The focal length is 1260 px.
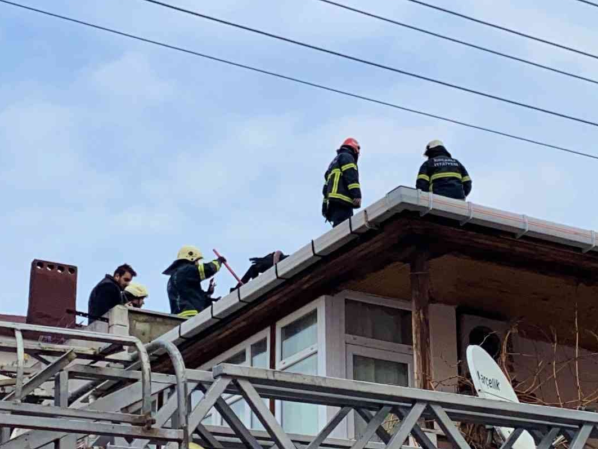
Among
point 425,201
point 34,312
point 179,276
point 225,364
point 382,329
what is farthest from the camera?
point 34,312

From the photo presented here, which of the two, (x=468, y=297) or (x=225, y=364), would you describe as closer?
(x=225, y=364)

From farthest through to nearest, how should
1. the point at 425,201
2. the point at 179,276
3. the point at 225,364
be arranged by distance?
1. the point at 179,276
2. the point at 425,201
3. the point at 225,364

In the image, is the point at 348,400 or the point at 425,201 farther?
the point at 425,201

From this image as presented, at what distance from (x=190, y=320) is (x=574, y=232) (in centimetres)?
420

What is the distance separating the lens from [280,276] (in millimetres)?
11116

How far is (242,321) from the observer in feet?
40.3

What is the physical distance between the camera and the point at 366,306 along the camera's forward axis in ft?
38.2

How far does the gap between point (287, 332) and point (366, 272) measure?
1.44 metres

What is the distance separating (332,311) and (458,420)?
13.7 ft

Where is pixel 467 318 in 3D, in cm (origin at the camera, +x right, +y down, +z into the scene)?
(160, 88, 1192)

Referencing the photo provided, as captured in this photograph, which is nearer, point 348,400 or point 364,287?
point 348,400

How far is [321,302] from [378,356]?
725 mm

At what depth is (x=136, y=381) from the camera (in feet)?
22.4

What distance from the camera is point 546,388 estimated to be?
12476 mm

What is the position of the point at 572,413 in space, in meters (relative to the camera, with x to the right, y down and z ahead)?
(1.63, 1.13, 7.47)

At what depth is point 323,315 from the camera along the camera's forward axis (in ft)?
37.3

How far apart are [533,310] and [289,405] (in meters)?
2.51

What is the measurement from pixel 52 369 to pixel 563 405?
21.6 ft

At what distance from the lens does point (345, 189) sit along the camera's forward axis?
1277 centimetres

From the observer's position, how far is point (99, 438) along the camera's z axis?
302 inches

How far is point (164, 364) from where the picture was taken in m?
13.9

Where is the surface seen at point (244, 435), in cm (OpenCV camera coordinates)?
(-29, 112, 672)
